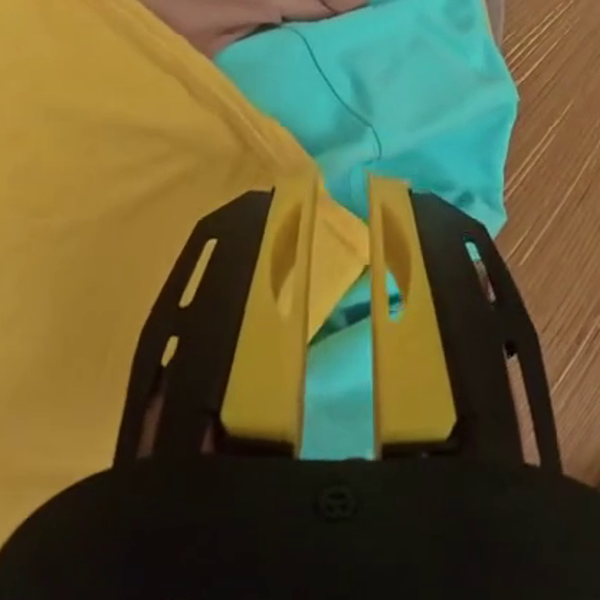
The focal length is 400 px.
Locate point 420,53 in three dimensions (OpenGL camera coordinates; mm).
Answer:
(81, 161, -228)

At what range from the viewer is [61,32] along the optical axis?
185mm

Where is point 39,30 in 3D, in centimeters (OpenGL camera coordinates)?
(-16.8, 15.2, -18.4)

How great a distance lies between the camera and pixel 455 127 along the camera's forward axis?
23.7 centimetres

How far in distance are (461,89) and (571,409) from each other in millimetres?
282

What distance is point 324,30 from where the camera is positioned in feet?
0.68

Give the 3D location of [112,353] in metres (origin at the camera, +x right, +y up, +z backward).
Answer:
(-0.099, -0.032, -0.209)

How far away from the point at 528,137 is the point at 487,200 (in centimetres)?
10.4

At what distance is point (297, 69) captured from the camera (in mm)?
208

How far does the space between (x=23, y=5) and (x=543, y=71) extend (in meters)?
0.44

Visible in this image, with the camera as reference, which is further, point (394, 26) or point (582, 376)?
point (582, 376)

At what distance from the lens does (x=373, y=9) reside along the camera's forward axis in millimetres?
219

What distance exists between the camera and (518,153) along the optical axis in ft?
0.96

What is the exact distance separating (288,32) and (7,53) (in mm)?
181

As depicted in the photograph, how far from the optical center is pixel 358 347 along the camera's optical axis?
0.744 feet

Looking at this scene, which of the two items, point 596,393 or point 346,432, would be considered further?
point 596,393

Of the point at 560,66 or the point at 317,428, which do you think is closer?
the point at 317,428

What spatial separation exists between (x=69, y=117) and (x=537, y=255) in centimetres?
34.8

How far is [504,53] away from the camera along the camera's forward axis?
11.54 inches

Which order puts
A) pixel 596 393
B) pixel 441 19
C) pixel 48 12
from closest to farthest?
pixel 48 12
pixel 441 19
pixel 596 393

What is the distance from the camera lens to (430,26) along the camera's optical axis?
0.769 ft

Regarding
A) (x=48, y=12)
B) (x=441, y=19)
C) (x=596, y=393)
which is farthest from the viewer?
(x=596, y=393)

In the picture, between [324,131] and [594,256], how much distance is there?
274 millimetres
